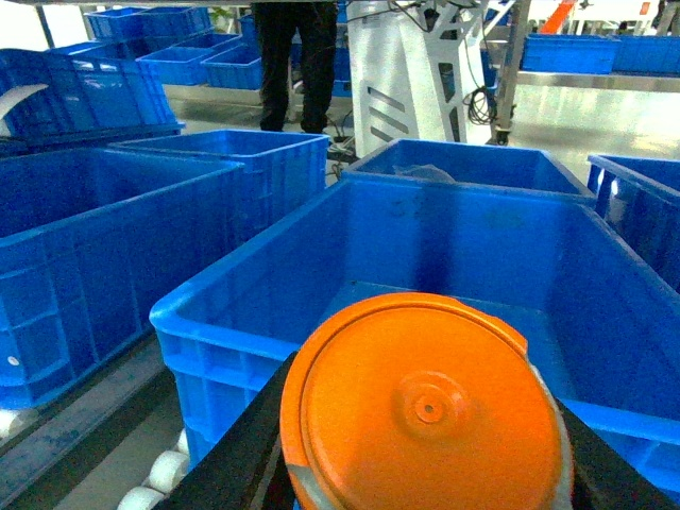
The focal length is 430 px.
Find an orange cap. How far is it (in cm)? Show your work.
Location: (417, 406)
Edge pixels: (282, 401), (549, 401)
Apparent span = 549 − 282 = 267 px
Physical span ≈ 4.2 cm
Depth = focal length × physical span ÷ apparent span = 430 × 4.2 ÷ 267 = 6.8 cm
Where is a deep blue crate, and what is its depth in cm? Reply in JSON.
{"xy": [284, 164], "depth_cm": 85.5}
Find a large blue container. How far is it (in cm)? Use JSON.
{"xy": [378, 222], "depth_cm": 62.7}
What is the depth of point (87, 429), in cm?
35.5
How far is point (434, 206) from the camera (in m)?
0.601
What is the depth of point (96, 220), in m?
0.414
